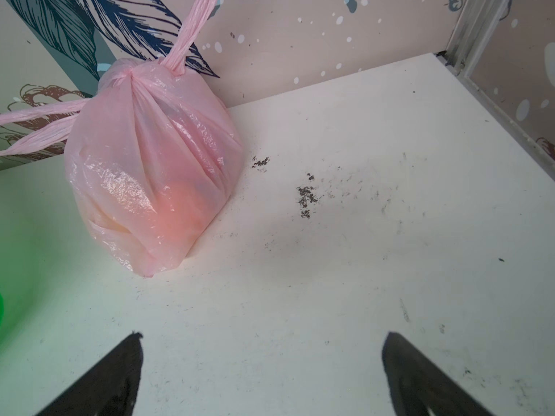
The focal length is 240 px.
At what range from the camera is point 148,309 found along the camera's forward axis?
28.4 centimetres

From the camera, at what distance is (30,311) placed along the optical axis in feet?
0.98

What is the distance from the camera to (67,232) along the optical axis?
354 mm

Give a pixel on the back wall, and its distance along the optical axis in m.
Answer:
[293, 29], 0.387 m

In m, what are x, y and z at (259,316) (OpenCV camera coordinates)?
(-0.021, 0.110, 0.266)

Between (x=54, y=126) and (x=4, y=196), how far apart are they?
29.3 centimetres

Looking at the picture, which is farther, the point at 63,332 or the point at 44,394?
the point at 63,332

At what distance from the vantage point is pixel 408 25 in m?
0.41

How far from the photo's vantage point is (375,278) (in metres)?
0.27

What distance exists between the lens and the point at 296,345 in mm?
249

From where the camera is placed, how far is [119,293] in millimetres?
298

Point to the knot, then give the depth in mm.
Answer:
(130,73), 262 mm

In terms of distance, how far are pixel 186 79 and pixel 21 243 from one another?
357mm

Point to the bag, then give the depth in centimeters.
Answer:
(150,162), 24.0 centimeters

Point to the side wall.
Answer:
[520,49]

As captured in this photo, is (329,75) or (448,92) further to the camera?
(329,75)

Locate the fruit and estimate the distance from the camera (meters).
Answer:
(177, 203), 0.249 meters

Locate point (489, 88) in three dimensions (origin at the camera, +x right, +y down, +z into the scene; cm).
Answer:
(36.1, -19.1, 43.5)

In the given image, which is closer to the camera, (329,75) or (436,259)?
(436,259)

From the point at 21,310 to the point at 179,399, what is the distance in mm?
254

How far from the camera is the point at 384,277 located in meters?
0.27

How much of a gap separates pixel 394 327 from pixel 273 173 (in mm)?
226
